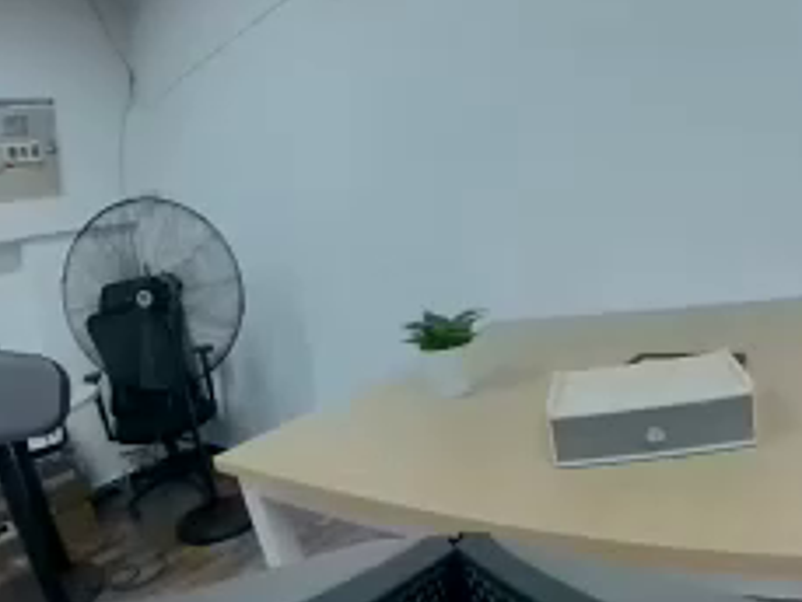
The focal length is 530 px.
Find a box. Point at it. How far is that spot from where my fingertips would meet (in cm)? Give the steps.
Where the fingertips would meet: at (431, 532), depth: about 10.7 cm
Box: at (646, 411), depth: about 58.8 cm
Ahead = object depth - fingertip depth = 58.8 - 10.7 = 48.1 cm
Right of the fingertips: about 21.9 cm
Down from the fingertips: about 9.6 cm
Distance = sqrt(ahead^2 + right^2 + down^2) = sqrt(48.1^2 + 21.9^2 + 9.6^2) = 53.7 cm
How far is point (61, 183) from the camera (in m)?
2.470
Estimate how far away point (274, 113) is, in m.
2.073
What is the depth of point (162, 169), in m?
2.650
